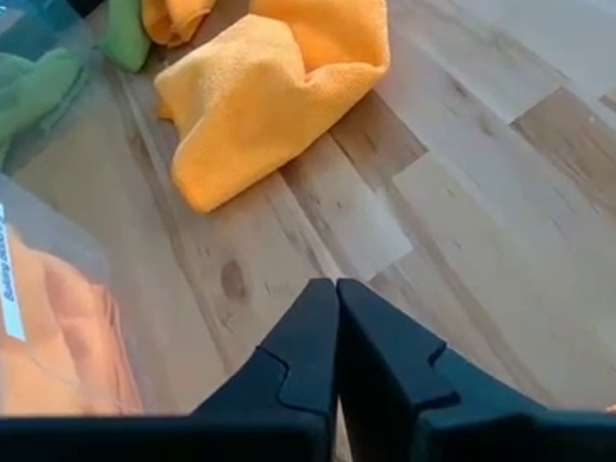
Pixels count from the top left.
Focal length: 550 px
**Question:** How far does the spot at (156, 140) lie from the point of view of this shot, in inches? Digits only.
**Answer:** 18.6

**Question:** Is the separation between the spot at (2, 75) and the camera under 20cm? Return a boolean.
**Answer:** false

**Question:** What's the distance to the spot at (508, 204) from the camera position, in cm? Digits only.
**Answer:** 30.8

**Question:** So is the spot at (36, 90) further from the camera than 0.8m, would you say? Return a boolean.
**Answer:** false

